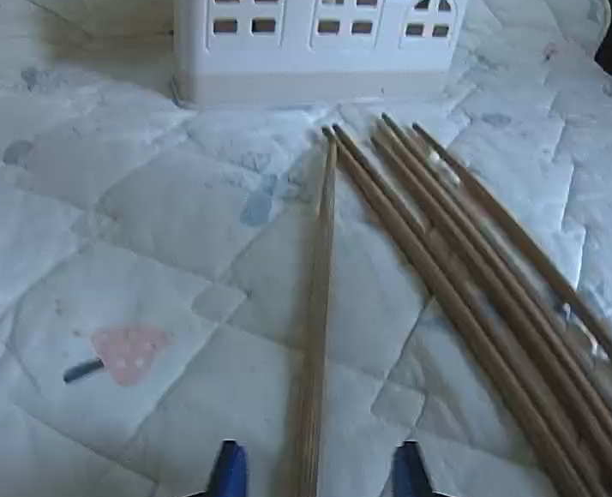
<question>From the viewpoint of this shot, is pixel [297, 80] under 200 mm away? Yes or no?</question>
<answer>no</answer>
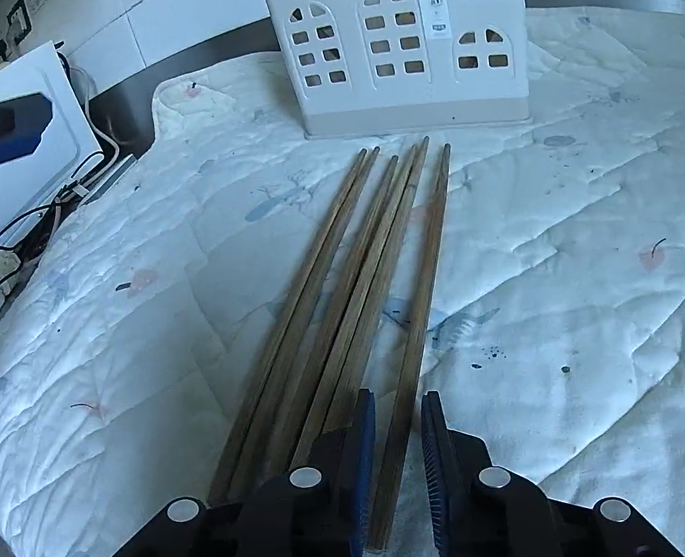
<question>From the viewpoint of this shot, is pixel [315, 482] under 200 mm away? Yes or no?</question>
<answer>yes</answer>
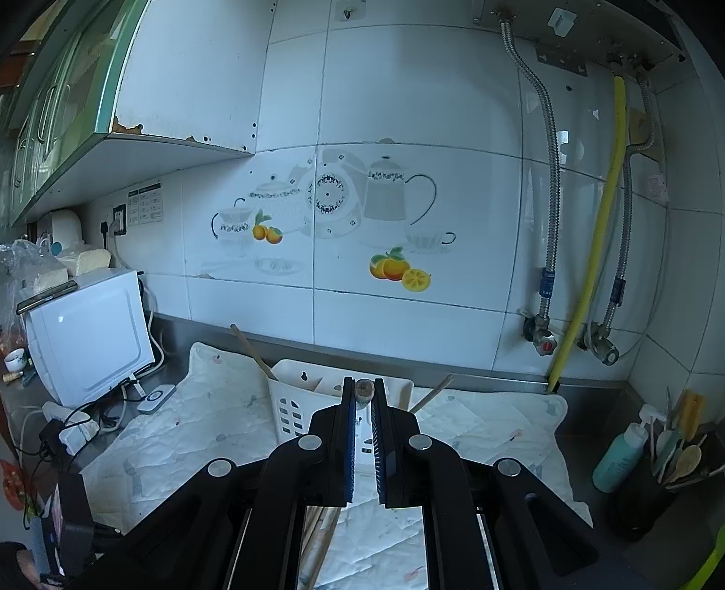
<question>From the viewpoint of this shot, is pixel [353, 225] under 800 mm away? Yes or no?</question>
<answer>yes</answer>
